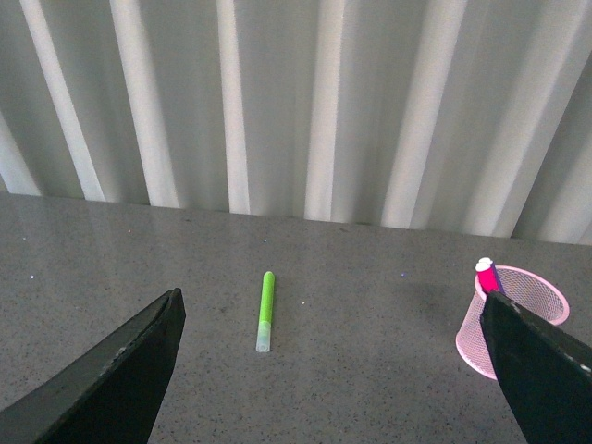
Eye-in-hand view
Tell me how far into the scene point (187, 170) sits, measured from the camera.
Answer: Depth: 69.0cm.
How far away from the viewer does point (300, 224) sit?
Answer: Approximately 68.5cm.
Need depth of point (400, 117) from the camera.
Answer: Around 60.2cm.
